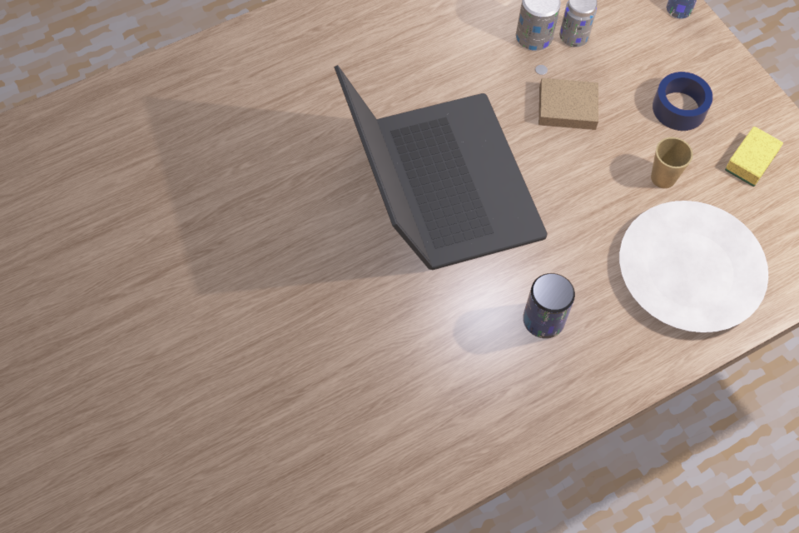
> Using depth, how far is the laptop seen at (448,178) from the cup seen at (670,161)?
1.4 feet.
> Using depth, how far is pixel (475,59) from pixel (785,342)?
3.9 feet.
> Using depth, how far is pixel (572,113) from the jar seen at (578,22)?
0.6 feet.
